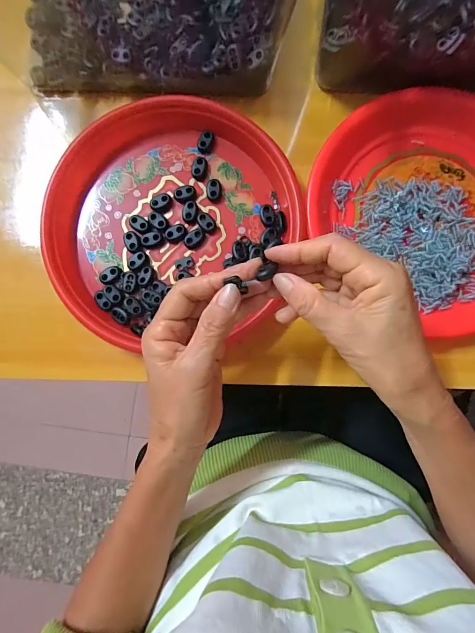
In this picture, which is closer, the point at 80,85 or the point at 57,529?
the point at 80,85

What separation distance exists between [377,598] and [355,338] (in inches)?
6.06

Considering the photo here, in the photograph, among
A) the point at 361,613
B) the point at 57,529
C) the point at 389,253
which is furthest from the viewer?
the point at 57,529

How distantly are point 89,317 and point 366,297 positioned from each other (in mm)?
248

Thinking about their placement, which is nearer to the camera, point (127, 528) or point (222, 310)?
point (222, 310)

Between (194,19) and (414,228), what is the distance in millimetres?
300

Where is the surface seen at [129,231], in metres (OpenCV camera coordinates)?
(-0.107, -0.085, 0.355)

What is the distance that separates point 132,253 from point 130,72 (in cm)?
19.0

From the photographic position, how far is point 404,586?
217 mm

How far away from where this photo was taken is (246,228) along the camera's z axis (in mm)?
355

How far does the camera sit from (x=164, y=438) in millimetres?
245

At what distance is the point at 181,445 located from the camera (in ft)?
0.80

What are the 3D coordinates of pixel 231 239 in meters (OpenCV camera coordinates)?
(-0.006, -0.077, 0.355)

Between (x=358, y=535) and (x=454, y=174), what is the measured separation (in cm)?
34.1

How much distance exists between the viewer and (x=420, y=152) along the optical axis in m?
0.36

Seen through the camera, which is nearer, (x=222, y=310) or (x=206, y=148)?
(x=222, y=310)

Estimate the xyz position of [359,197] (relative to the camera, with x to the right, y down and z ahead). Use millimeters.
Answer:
(121, -118, 355)

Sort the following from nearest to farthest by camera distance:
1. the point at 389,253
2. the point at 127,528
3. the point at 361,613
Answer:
the point at 361,613
the point at 127,528
the point at 389,253

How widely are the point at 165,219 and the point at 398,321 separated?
0.24 m

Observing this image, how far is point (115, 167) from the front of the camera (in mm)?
368

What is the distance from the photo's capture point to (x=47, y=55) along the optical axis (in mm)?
370

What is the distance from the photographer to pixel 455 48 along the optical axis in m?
0.30

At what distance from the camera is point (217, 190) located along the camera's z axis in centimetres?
35.3
